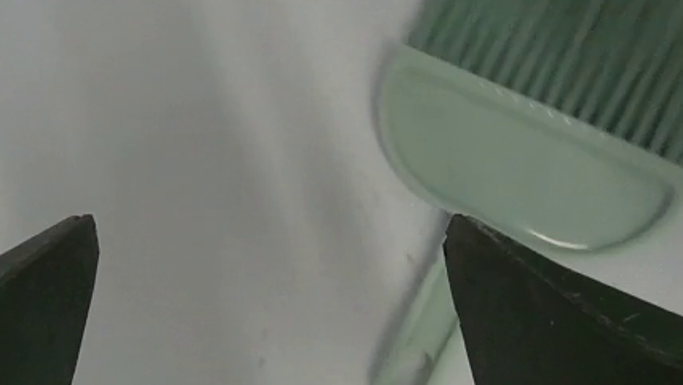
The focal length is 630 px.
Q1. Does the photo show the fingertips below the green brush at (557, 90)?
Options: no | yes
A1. yes

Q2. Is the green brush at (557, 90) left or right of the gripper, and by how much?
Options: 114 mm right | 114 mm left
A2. 114 mm right

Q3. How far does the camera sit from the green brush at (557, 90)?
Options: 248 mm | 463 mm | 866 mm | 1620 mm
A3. 248 mm

